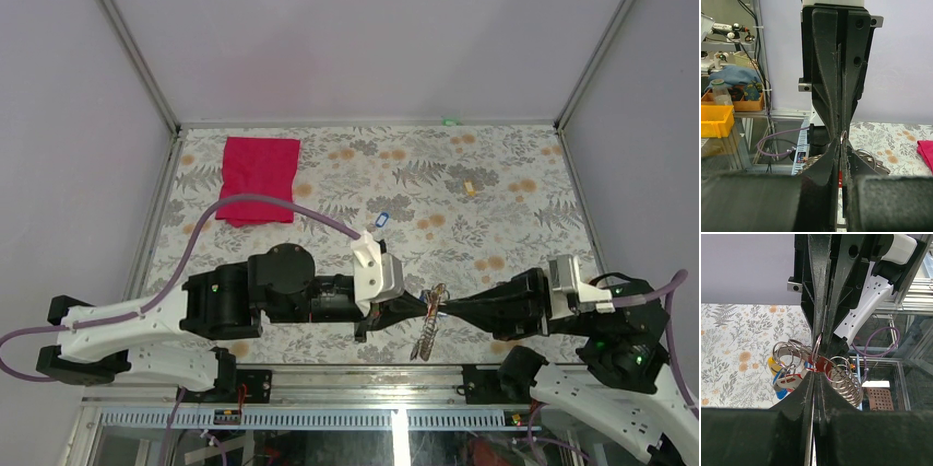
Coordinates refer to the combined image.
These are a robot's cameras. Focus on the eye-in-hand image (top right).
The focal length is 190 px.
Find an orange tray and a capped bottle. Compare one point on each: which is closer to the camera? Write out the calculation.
Orange tray: pixel (734, 102), depth ≈ 84.1 cm
Capped bottle: pixel (718, 91), depth ≈ 75.4 cm
Compare the depths: 75.4 < 84.1
Closer to the camera: capped bottle
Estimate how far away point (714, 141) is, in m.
0.705
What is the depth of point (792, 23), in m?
0.718
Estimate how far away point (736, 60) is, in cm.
120.6
